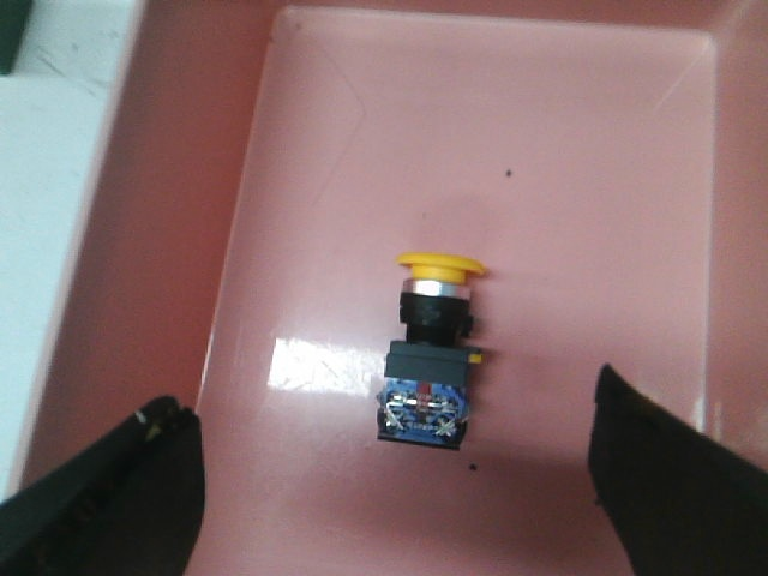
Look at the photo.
I need to line up with the button seen at (432, 361). How far sideways? Reply in plain English.
0.7 in to the right.
Where in the image can you see the pink bin?
(540, 157)
